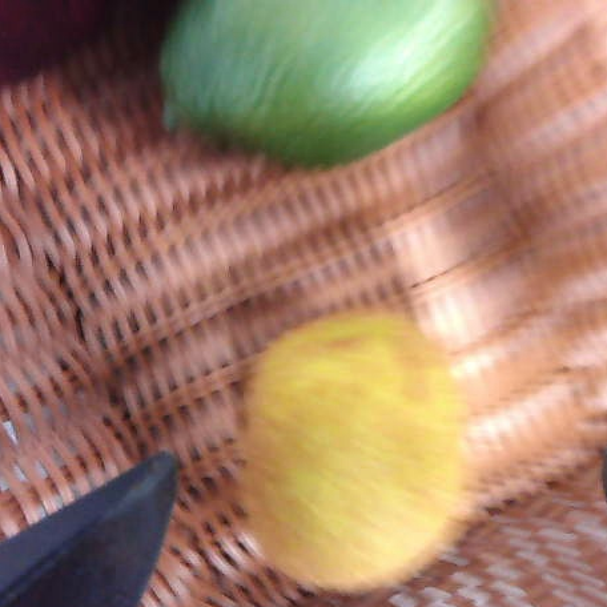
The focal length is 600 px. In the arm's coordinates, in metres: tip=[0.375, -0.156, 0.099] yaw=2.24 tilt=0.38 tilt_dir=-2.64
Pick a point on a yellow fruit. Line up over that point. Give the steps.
Yellow fruit: at (352, 451)
Spot straight below the gripper: (392, 452)
Offset right in the image: about -0.009 m
Offset up in the image: about 0.000 m
Image right, in the arm's axes = (cos(yaw), sin(yaw)) = (cos(2.24), sin(2.24)) = (-0.620, 0.784)
Image up, in the arm's axes = (-sin(yaw), cos(yaw)) = (-0.784, -0.620)
Move = offset right * image right + offset up * image up = -0.009 * (-0.620, 0.784) + 0.000 * (-0.784, -0.620) = (0.006, -0.007) m
Target = tip + move = (0.375, -0.156) + (0.006, -0.007) = (0.381, -0.163) m
Length of the move = sqrt(0.006^2 + (-0.007)^2) = 0.009 m
Already lined up (within 0.02 m)? 0.009 < 0.02, so yes
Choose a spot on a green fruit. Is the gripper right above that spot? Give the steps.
Green fruit: at (316, 75)
Spot straight below the gripper: (392, 452)
Offset right in the image: about -0.017 m
Offset up in the image: about 0.085 m
Image right, in the arm's axes = (cos(yaw), sin(yaw)) = (cos(2.24), sin(2.24)) = (-0.620, 0.784)
Image up, in the arm's axes = (-sin(yaw), cos(yaw)) = (-0.784, -0.620)
Move = offset right * image right + offset up * image up = -0.017 * (-0.620, 0.784) + 0.085 * (-0.784, -0.620) = (-0.056, -0.066) m
Target = tip + move = (0.375, -0.156) + (-0.056, -0.066) = (0.319, -0.222) m
Length of the move = sqrt((-0.056)^2 + (-0.066)^2) = 0.087 m
Lined up (within 0.02 m)? 0.087 >= 0.02, so no
